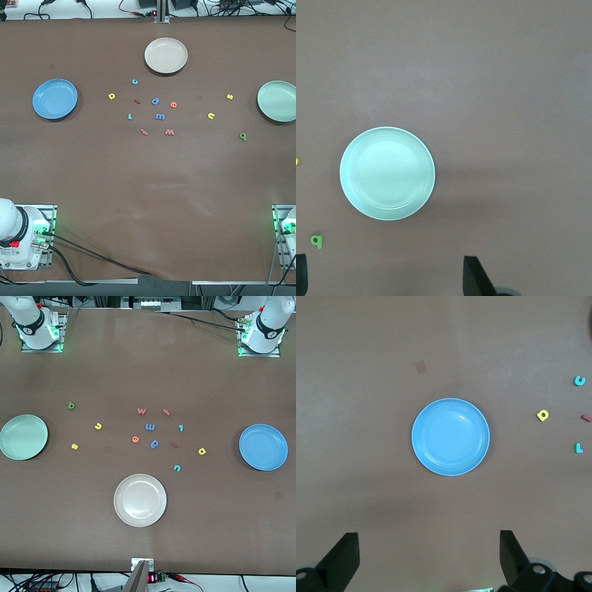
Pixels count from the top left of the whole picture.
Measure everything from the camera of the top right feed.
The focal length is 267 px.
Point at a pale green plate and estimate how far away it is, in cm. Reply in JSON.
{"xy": [388, 172], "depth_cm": 57.2}
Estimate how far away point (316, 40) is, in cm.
53.8
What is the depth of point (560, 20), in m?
0.510
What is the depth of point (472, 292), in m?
0.129
